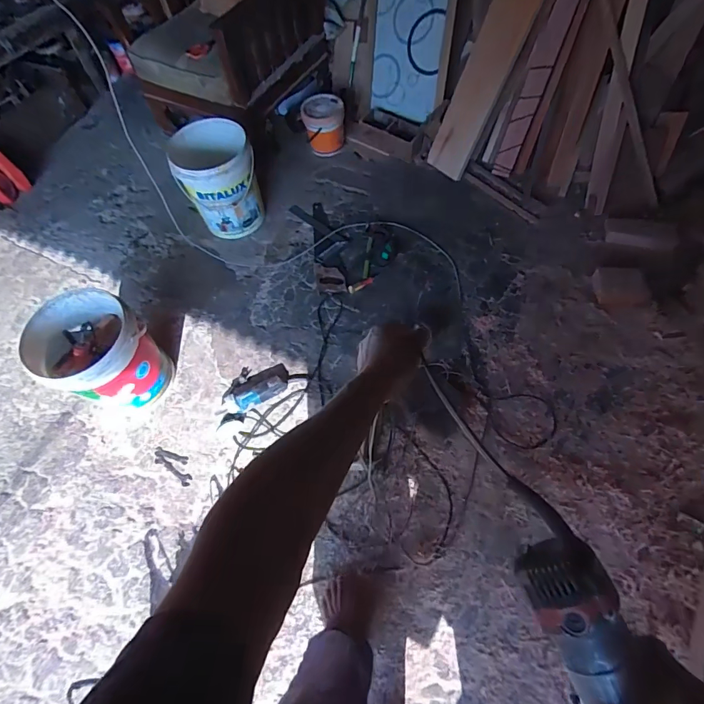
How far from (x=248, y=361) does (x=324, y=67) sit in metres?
1.65

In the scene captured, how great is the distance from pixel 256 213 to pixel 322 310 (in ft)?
1.81

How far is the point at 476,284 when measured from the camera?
1615mm

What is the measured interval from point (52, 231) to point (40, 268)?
22.0 cm

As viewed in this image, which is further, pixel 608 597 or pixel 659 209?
pixel 659 209

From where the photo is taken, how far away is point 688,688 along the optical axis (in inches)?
13.26

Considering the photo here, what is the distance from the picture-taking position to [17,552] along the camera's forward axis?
4.136 ft

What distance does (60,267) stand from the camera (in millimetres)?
1825

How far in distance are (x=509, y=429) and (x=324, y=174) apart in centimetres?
143.5

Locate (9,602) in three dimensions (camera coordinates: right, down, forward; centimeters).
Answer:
(-100.8, 73.7, 122.5)

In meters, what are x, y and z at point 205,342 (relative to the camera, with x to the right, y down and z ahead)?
(-0.557, -0.034, 1.582)

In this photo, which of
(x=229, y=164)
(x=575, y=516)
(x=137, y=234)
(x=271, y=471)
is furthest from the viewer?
(x=137, y=234)

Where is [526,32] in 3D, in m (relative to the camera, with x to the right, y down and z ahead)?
(0.668, -1.222, 1.591)

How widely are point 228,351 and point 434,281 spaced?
2.750 ft

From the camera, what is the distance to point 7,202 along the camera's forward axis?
6.572 feet

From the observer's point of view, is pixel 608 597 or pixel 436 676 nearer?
pixel 608 597

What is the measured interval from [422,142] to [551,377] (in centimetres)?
121.9

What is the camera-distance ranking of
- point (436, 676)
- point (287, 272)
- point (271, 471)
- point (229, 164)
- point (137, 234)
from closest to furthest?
point (271, 471) → point (436, 676) → point (229, 164) → point (287, 272) → point (137, 234)

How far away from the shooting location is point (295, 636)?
3.684 ft

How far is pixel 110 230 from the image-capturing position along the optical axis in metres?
1.93

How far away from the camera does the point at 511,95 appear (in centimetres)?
172.5

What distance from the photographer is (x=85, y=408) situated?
4.939 feet
